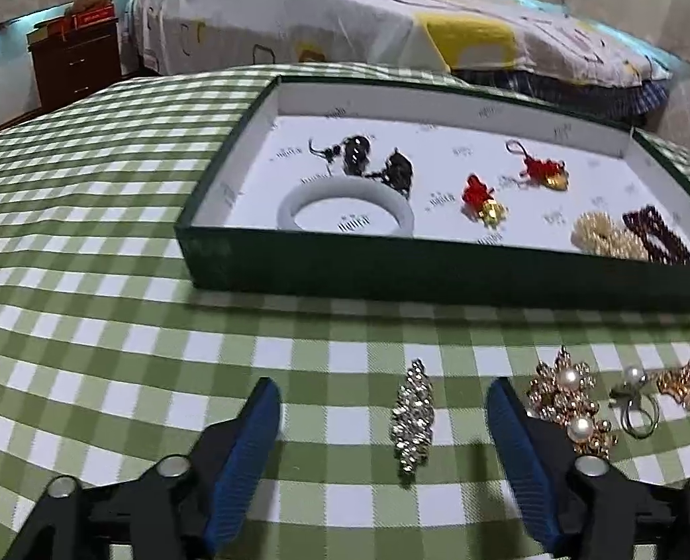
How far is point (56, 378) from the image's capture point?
0.135 metres

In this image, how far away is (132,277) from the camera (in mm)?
179

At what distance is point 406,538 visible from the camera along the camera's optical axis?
0.340 feet

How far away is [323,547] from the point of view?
0.101 m

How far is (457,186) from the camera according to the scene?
0.804ft

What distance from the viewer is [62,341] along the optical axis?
0.148 m

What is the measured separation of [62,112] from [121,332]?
1.226 ft

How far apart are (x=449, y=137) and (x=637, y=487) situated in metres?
0.286

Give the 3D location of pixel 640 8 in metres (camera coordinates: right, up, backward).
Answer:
(1.115, 1.082, -1.011)

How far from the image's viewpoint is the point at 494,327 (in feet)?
0.541

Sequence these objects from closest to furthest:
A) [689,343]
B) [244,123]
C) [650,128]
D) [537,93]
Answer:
1. [689,343]
2. [244,123]
3. [537,93]
4. [650,128]

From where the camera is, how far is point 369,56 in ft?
1.736

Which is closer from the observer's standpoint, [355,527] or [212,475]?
[212,475]

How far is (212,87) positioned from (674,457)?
461mm

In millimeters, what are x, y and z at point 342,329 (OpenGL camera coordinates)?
(-1, -20, -162)

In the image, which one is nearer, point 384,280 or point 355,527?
point 355,527

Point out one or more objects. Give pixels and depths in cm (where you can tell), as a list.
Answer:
- green-and-white checked cloth [54,321]: 15.5 cm
- dark nightstand [77,59]: 140.4 cm
- pearl ring [637,404]
- white bangle [347,203]
- dark green tray [451,281]: 16.3 cm
- gold-and-pearl brooch [567,394]: 12.3 cm

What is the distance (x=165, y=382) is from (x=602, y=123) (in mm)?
384
